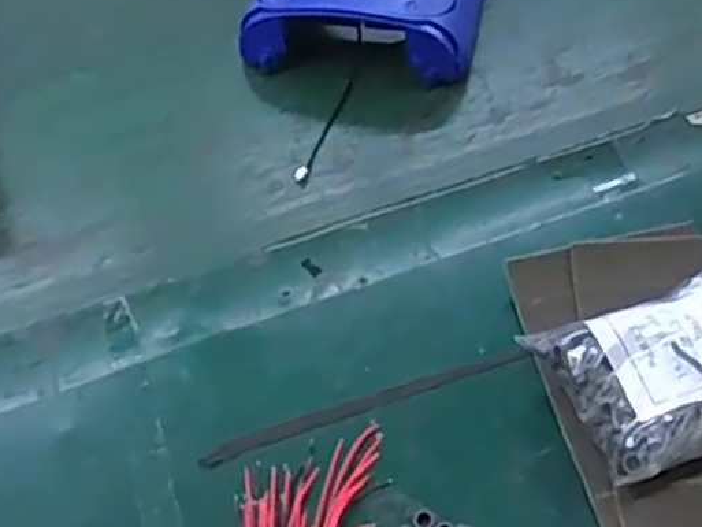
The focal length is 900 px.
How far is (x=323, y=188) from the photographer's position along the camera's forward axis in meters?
0.60

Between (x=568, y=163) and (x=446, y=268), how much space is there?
116 millimetres

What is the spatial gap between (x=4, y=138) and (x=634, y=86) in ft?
1.51

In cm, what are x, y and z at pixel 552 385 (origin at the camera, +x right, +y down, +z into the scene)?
(10.8, 6.3, 47.7)

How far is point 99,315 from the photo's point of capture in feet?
1.80

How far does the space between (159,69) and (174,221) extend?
0.525 ft

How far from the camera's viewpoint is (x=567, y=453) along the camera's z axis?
18.13 inches

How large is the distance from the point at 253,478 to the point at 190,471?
3.4 cm

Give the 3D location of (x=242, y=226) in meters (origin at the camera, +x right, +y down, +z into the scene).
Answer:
(-0.067, -0.026, 0.587)

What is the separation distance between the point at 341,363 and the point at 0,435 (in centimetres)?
18.2

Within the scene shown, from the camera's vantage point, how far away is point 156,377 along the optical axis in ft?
1.71

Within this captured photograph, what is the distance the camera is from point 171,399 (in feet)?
1.68

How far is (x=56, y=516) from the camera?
0.48 metres

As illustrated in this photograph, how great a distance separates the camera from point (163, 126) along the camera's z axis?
2.202ft

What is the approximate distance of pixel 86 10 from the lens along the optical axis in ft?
2.47

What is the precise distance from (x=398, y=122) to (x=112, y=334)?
0.793ft

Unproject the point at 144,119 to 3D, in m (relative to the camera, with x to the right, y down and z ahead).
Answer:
(-0.151, -0.109, 0.677)

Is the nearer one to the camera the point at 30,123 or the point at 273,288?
the point at 273,288

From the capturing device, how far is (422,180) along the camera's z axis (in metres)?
0.59
